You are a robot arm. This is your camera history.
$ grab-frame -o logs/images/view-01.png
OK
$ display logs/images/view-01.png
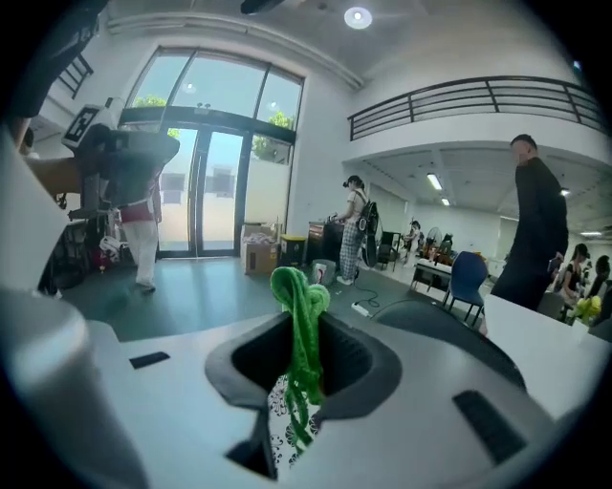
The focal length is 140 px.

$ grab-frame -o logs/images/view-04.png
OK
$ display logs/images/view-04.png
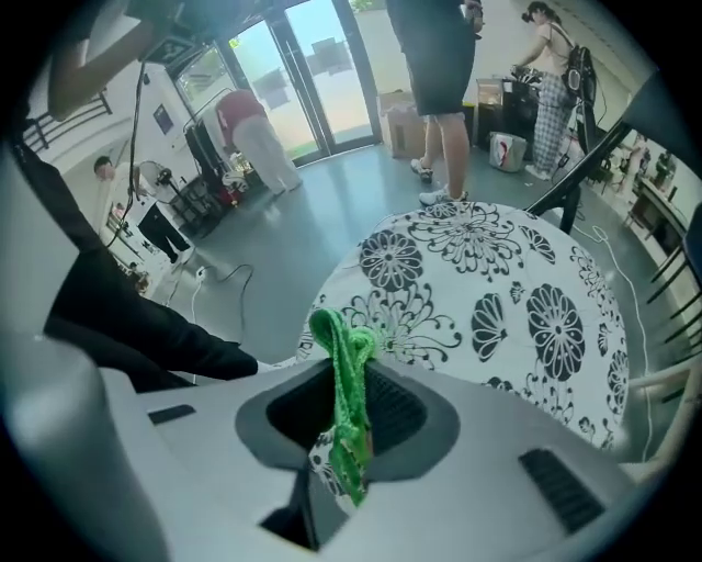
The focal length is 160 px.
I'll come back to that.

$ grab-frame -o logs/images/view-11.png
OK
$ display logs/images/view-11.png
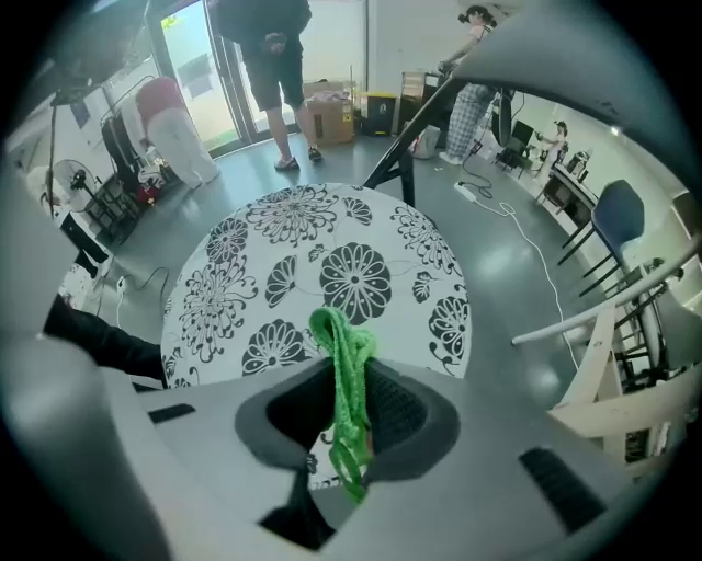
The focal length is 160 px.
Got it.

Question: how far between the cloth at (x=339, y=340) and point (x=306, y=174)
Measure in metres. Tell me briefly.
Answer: Straight line: 1.4 metres.

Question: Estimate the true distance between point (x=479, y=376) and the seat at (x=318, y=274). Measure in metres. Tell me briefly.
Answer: About 0.7 metres, straight-line.

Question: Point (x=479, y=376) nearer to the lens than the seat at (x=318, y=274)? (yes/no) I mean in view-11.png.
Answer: No

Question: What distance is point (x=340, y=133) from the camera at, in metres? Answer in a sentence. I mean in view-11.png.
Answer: Its depth is about 1.4 metres.

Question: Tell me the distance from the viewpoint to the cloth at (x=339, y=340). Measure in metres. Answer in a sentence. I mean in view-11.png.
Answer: It's roughly 0.1 metres from the lens.

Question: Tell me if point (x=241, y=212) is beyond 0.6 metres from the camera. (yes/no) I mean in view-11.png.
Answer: No

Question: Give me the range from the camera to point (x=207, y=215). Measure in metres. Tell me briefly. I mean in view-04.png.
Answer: Estimated at 2.0 metres.

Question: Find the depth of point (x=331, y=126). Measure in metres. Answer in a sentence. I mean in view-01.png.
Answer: It's roughly 2.6 metres from the lens.

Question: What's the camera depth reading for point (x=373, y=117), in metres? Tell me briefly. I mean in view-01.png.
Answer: Estimated at 2.3 metres.

